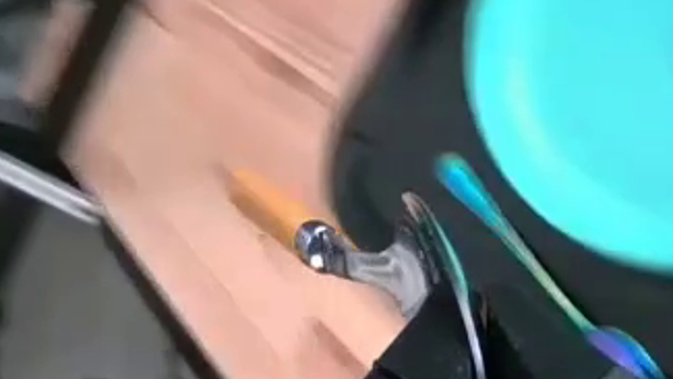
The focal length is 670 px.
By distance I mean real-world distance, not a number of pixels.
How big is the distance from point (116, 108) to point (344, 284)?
0.378m

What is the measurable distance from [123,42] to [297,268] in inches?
14.93

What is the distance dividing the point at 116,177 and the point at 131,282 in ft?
0.380

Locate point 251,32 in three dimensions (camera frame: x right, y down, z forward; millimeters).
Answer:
(-71, -136, 594)

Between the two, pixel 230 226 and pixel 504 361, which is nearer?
pixel 504 361

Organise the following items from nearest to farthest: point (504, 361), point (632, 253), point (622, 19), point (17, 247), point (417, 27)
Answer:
point (504, 361), point (632, 253), point (622, 19), point (417, 27), point (17, 247)

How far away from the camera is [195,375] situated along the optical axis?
0.555m

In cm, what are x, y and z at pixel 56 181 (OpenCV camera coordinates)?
(-28.7, -0.8, 73.3)

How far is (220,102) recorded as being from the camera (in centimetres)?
60.5

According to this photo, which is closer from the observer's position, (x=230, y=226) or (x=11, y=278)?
(x=230, y=226)

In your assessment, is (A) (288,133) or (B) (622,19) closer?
(B) (622,19)

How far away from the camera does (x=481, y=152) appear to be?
16.09 inches

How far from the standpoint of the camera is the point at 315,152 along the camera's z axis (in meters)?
0.511

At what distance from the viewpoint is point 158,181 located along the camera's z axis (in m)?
0.649

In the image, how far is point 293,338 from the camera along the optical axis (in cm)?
49.0

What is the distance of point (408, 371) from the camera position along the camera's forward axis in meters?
0.072

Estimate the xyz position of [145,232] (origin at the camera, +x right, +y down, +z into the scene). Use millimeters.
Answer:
(-174, 40, 646)

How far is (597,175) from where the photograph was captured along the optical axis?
0.342m

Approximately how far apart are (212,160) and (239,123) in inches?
1.67

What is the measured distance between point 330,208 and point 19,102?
1.684 feet

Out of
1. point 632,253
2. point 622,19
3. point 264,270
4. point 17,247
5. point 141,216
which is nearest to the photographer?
point 632,253

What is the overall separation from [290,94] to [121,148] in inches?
9.68

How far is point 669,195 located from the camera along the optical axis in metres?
0.320
